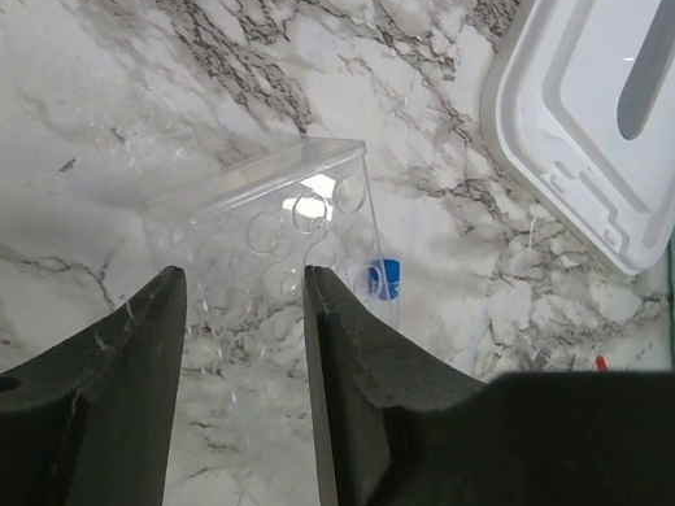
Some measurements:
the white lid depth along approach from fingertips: 18.7 centimetres.
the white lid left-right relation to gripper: Right.
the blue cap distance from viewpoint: 26.4 centimetres.
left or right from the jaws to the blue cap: Right.
